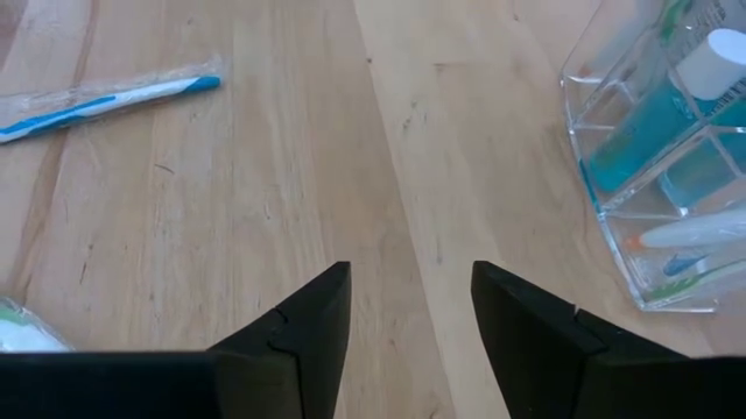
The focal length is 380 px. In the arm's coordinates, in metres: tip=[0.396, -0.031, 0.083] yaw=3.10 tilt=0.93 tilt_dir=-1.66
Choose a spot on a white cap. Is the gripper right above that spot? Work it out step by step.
White cap: at (711, 70)
Spot straight below the gripper: (386, 341)
Offset right in the picture ≈ 0.132 m
Offset up in the picture ≈ 0.094 m
Picture right, in the arm's axes = (cos(yaw), sin(yaw)) = (cos(3.10), sin(3.10)) = (-0.999, 0.042)
Picture up, in the arm's axes = (-sin(yaw), cos(yaw)) = (-0.042, -0.999)
Move = offset right * picture right + offset up * picture up = 0.132 * (-0.999, 0.042) + 0.094 * (-0.042, -0.999) = (-0.136, -0.088) m
Goal = tip + move = (0.396, -0.031) + (-0.136, -0.088) = (0.260, -0.119) m
Distance to move = sqrt((-0.136)^2 + (-0.088)^2) = 0.162 m
Lined up (within 0.02 m)? 0.162 >= 0.02, so no
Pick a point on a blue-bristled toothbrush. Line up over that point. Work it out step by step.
Blue-bristled toothbrush: at (40, 123)
Spot straight below the gripper: (386, 341)
Offset right in the picture ≈ -0.197 m
Offset up in the picture ≈ 0.110 m
Picture right, in the arm's axes = (cos(yaw), sin(yaw)) = (cos(3.10), sin(3.10)) = (-0.999, 0.042)
Picture up, in the arm's axes = (-sin(yaw), cos(yaw)) = (-0.042, -0.999)
Move = offset right * picture right + offset up * picture up = -0.197 * (-0.999, 0.042) + 0.110 * (-0.042, -0.999) = (0.192, -0.118) m
Goal = tip + move = (0.396, -0.031) + (0.192, -0.118) = (0.588, -0.149) m
Distance to move = sqrt(0.192^2 + (-0.118)^2) = 0.225 m
Lined up before the move (within 0.02 m)? 0.225 >= 0.02, so no
